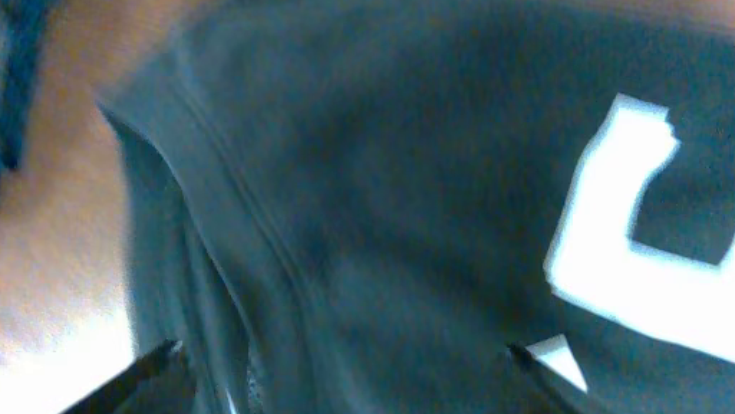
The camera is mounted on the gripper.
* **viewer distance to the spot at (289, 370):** 5.7 inches.
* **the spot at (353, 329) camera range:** 5.5 inches.
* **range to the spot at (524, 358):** 3.3 inches.
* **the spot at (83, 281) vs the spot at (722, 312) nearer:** The spot at (722, 312).
